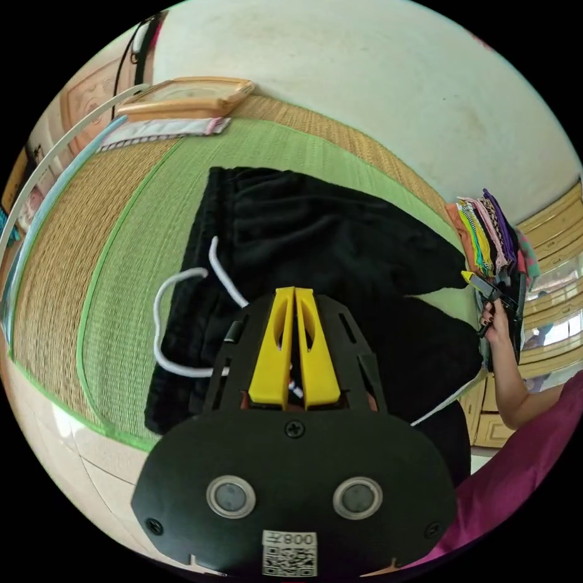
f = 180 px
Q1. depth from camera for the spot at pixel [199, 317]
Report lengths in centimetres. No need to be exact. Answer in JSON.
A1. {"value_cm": 21}

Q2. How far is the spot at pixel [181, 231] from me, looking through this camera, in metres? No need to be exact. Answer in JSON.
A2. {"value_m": 0.26}

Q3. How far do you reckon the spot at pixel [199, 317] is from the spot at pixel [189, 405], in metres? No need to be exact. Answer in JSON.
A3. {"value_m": 0.12}

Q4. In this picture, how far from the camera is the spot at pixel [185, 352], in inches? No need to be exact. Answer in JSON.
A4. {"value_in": 8}

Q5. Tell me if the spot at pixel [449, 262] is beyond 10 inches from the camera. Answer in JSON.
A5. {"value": true}

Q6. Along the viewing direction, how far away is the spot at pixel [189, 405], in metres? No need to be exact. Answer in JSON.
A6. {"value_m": 0.17}

